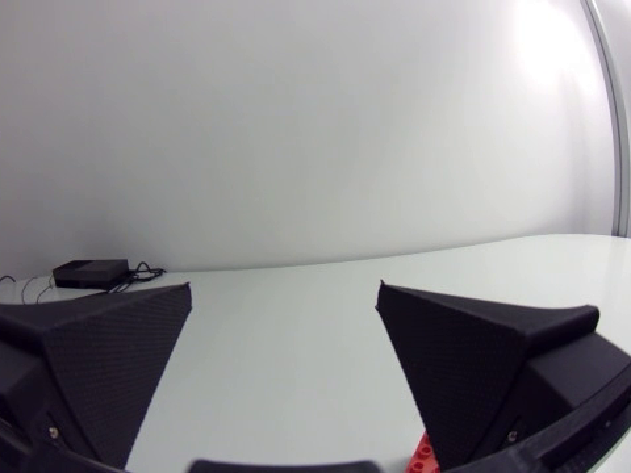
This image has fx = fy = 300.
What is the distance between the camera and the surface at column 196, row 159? Maybe 0.73 meters.
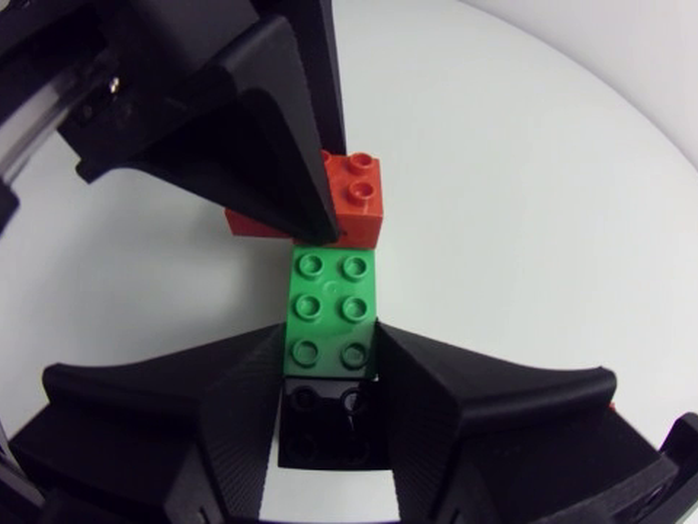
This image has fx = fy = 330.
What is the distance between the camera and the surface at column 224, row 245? Maybe 0.19 meters.
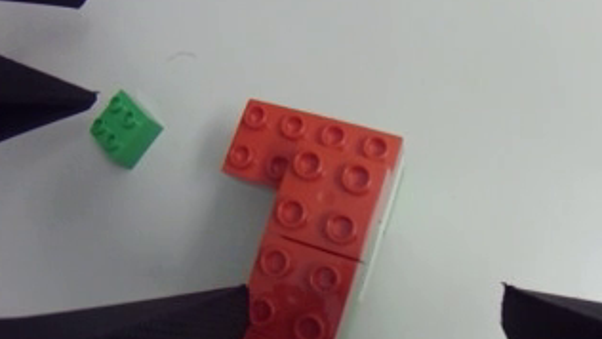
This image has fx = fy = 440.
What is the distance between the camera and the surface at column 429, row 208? Maybe 0.20 meters.
